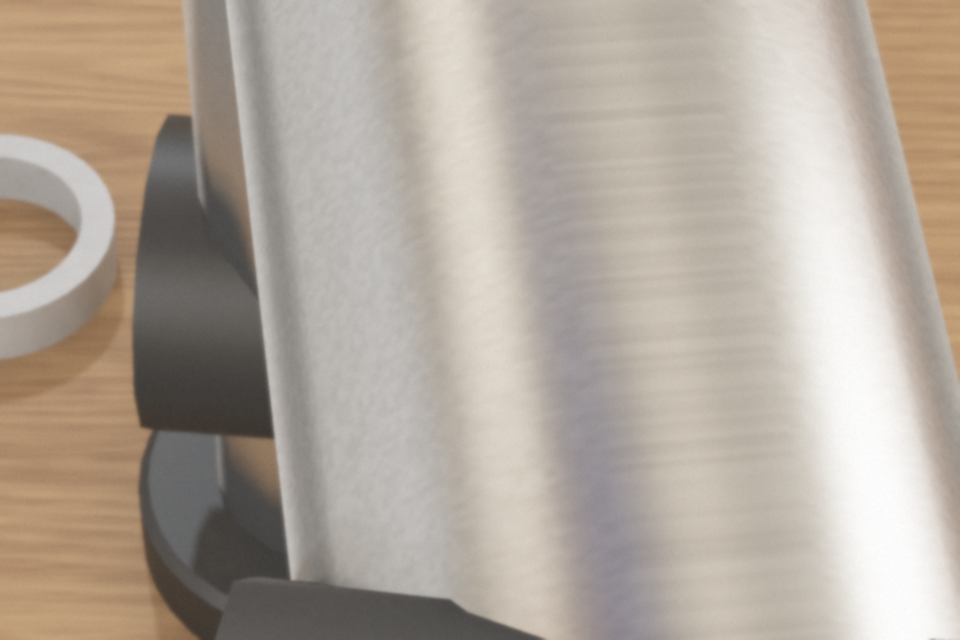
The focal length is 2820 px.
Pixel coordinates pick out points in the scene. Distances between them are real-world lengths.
Distance (the spot at pixel (749, 480), the spot at pixel (206, 431)) - 648 millimeters
proximity winner the spot at pixel (931, 341) vs the spot at pixel (206, 431) - the spot at pixel (931, 341)
sensor-to-spot at pixel (222, 390) distance - 910 millimeters
